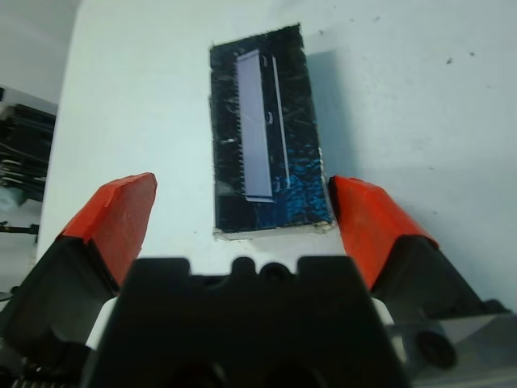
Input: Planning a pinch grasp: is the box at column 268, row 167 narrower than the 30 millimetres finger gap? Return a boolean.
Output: False
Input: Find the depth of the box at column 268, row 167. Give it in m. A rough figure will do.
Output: 0.13 metres.
